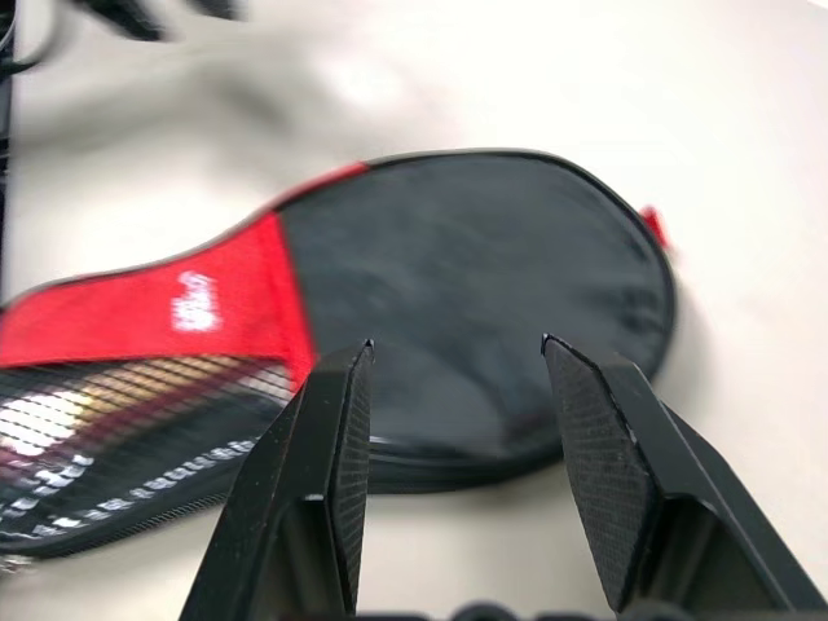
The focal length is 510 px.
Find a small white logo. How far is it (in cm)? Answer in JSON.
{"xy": [197, 307], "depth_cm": 20.6}
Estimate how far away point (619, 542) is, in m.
0.068
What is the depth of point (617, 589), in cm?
6.9
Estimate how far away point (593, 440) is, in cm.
7.7
